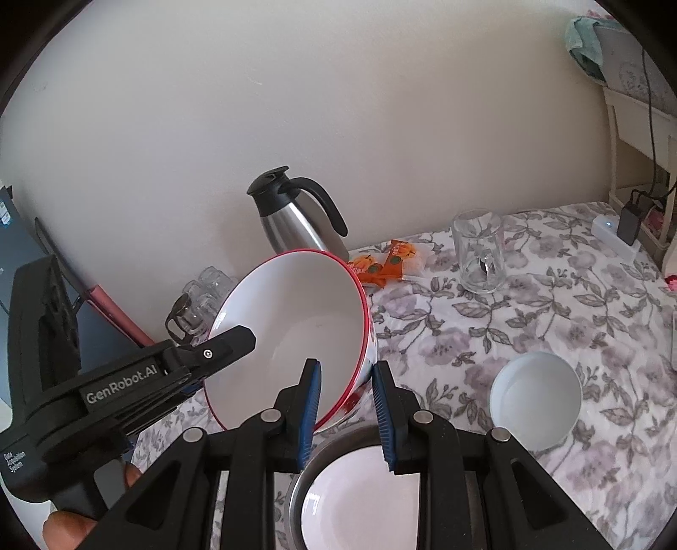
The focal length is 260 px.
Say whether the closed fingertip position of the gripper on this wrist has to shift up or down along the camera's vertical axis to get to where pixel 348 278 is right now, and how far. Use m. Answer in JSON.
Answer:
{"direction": "up", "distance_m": 0.047}

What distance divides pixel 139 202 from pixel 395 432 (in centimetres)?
95.1

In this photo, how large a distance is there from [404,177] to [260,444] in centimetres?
53.6

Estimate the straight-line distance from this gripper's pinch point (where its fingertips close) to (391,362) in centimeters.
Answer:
26.7

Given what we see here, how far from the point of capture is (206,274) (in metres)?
0.722

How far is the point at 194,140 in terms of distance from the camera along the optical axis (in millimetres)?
473

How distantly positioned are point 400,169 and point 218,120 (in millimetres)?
424

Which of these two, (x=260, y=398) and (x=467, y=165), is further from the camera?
(x=467, y=165)

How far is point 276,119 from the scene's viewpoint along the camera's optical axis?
1.414 ft

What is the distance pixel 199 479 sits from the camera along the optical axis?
0.168ft

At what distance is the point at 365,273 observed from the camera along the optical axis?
1.605 feet

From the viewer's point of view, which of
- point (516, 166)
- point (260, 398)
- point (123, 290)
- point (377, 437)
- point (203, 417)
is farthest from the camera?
point (123, 290)

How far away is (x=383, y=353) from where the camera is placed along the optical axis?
0.396m

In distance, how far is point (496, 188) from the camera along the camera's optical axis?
45.2cm

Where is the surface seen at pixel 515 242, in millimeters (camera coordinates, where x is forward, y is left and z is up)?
(408, -326, 105)

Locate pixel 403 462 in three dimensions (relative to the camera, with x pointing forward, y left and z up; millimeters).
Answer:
(66, -18, -49)

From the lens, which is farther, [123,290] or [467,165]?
[123,290]

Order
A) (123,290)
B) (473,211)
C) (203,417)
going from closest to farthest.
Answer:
(473,211) < (203,417) < (123,290)

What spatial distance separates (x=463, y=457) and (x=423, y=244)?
1.631 ft

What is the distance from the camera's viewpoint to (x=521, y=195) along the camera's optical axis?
0.442m

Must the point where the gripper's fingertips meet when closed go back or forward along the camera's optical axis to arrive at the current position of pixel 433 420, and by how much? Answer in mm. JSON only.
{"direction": "back", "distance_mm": 53}

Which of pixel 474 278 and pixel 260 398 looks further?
pixel 474 278

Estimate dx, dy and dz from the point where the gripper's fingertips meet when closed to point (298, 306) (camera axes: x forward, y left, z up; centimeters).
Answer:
(5.5, 3.3, 3.1)

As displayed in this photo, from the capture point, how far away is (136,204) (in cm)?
62.5

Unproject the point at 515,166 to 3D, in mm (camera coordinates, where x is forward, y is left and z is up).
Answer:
(404, -359, 275)

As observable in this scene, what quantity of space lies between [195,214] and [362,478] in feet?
2.429

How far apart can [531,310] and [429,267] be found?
20.9 centimetres
